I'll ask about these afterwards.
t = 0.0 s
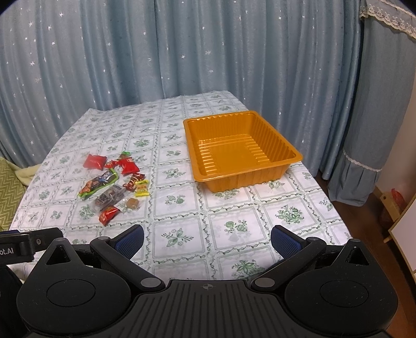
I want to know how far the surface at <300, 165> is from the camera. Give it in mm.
434 millimeters
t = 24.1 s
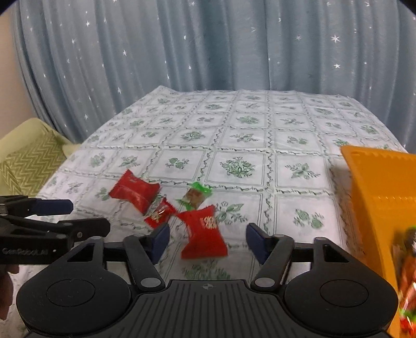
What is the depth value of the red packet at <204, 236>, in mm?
192 millimeters
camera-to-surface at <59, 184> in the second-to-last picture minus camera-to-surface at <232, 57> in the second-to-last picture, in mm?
-431 millimeters
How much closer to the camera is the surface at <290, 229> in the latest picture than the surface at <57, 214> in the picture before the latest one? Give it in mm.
166 millimeters
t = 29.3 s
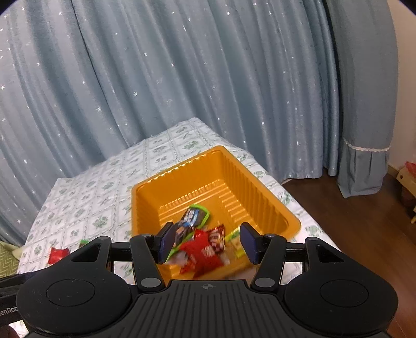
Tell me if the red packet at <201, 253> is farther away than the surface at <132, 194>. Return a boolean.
False
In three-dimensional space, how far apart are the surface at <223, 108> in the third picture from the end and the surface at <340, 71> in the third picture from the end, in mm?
938 millimeters
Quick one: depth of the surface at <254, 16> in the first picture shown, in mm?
738 millimeters
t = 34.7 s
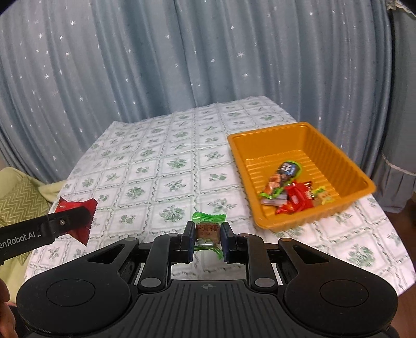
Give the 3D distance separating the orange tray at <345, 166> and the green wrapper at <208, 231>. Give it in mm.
313 millimeters
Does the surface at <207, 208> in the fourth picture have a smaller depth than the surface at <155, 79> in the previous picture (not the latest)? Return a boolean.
True
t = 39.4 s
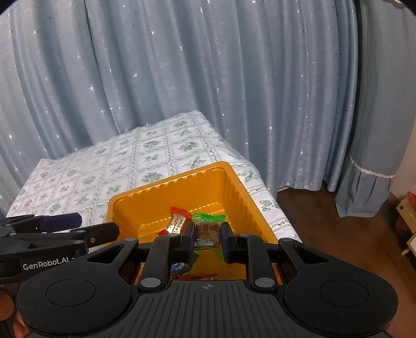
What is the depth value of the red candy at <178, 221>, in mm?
287 millimeters
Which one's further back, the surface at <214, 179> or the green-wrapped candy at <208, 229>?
The surface at <214, 179>
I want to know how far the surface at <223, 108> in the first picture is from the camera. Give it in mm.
723 millimeters
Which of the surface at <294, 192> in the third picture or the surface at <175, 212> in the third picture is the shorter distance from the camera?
The surface at <175, 212> in the third picture
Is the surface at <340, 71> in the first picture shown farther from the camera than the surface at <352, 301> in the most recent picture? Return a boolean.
True
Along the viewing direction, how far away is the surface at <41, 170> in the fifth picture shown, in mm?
612 millimeters
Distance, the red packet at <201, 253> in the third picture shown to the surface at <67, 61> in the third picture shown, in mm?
865 millimeters
